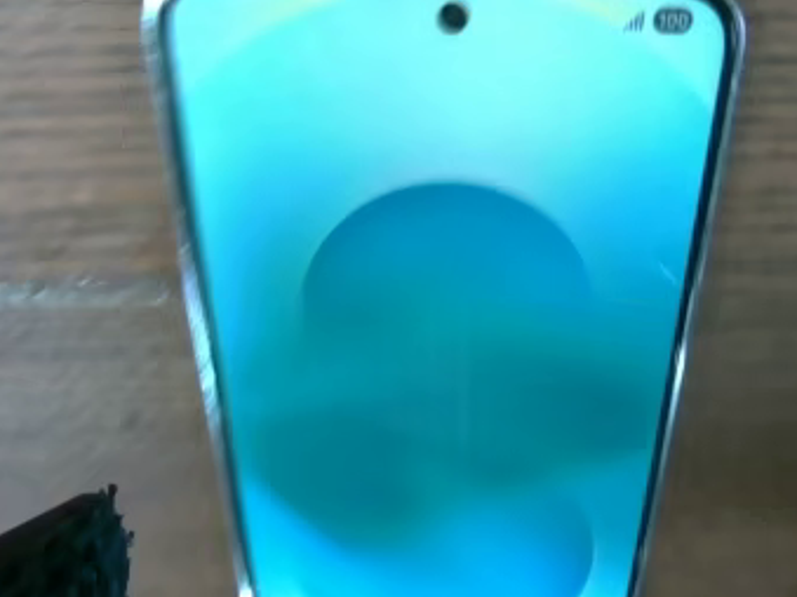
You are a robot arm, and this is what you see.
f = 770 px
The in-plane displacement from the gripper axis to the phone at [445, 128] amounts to 0.6 cm to the left and 4.6 cm up.
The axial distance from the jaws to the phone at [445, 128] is 2.3 cm.
